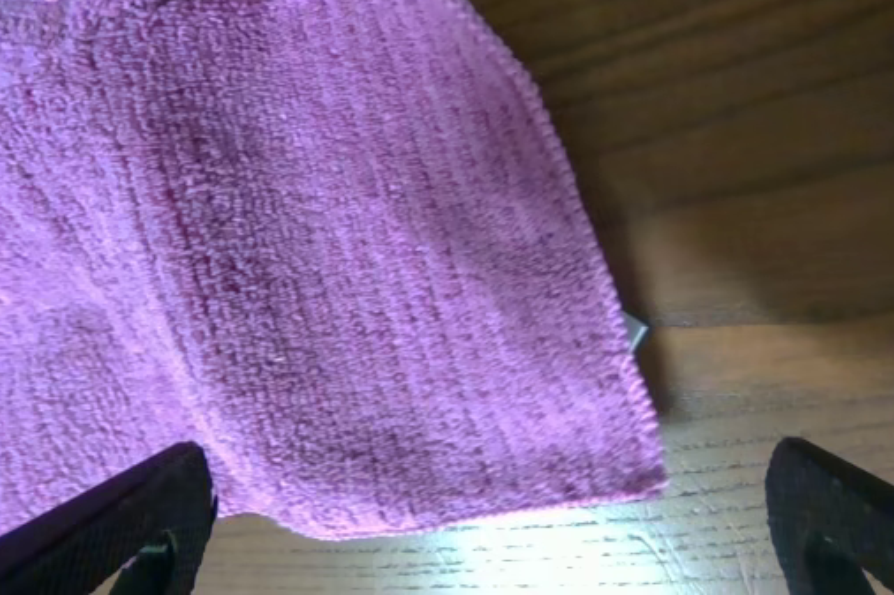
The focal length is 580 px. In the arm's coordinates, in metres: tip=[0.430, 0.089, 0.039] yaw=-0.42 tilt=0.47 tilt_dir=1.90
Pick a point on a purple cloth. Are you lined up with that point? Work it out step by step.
Purple cloth: pixel (264, 260)
Spot straight below the gripper: (537, 412)
Error right in the image ~ -0.068 m
Error up in the image ~ 0.033 m
Image right, in the arm's axes = (cos(yaw), sin(yaw)) = (cos(-0.42), sin(-0.42)) = (0.913, -0.408)
Image up, in the arm's axes = (-sin(yaw), cos(yaw)) = (0.408, 0.913)
Move = error right * image right + error up * image up = -0.068 * (0.913, -0.408) + 0.033 * (0.408, 0.913) = (-0.049, 0.058) m
Target = tip + move = (0.430, 0.089) + (-0.049, 0.058) = (0.381, 0.147) m
Distance to move = sqrt((-0.049)**2 + 0.058**2) = 0.076 m
Lined up (within 0.02 m)? 0.076 >= 0.02, so no
